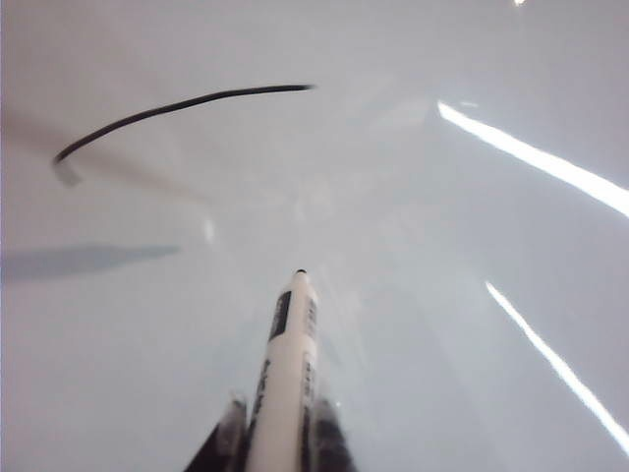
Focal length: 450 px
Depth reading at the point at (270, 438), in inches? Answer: I'd estimate 3.6 inches.
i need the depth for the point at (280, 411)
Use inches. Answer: Roughly 3.9 inches from the viewpoint.
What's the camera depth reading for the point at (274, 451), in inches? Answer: Depth: 3.4 inches.
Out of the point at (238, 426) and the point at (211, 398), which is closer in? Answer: The point at (238, 426) is closer.
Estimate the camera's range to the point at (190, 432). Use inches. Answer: About 10.6 inches from the camera.
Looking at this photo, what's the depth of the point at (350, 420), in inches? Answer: 11.0 inches, roughly.
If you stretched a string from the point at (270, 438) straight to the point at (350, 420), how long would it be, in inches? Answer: The distance is about 8.0 inches.
